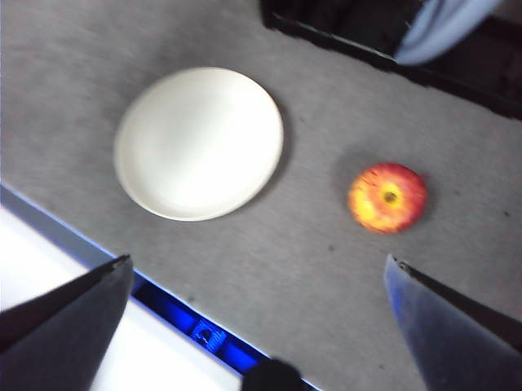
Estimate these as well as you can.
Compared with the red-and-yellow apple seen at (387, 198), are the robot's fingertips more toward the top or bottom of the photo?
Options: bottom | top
bottom
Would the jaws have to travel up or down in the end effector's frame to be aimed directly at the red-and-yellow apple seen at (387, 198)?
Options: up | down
down
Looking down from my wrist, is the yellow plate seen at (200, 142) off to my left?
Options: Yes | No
Yes
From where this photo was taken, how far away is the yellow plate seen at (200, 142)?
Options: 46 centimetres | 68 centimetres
46 centimetres
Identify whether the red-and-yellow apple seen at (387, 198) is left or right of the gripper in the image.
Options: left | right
right
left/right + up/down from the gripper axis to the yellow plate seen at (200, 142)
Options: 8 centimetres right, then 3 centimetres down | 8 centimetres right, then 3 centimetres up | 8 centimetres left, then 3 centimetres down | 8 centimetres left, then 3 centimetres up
8 centimetres left, then 3 centimetres down
